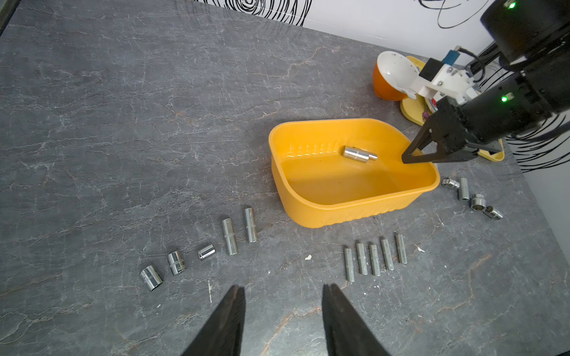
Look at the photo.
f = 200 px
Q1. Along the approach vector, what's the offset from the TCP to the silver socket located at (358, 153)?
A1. 30 cm.

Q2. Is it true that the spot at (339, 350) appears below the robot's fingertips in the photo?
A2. Yes.

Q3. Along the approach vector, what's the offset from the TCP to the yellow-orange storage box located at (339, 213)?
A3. 16 cm.

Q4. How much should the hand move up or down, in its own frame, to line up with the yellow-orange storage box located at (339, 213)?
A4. Down: 7 cm.

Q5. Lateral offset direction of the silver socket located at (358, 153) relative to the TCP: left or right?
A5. Right.

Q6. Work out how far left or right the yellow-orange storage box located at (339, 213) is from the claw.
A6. Right: 8 cm.

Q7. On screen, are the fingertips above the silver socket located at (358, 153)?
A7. No.

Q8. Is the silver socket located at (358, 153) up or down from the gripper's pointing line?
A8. Down.

